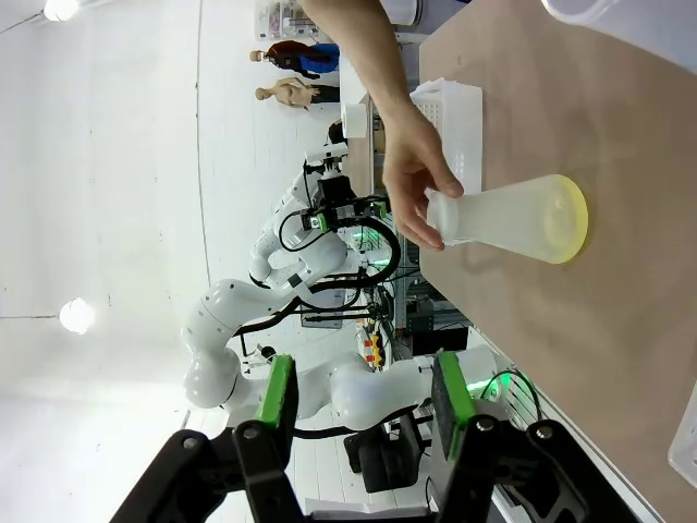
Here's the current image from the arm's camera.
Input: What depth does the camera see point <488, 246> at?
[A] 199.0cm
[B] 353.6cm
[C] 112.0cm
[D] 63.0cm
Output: D
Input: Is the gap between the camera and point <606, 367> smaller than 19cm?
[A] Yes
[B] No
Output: B
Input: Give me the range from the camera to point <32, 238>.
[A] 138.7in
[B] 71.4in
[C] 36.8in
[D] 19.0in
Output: A
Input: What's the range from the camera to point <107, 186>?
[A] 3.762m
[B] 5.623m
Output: A
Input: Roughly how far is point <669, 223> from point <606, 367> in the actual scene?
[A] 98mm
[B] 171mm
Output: B
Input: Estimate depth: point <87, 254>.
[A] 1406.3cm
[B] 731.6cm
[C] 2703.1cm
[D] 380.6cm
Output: D
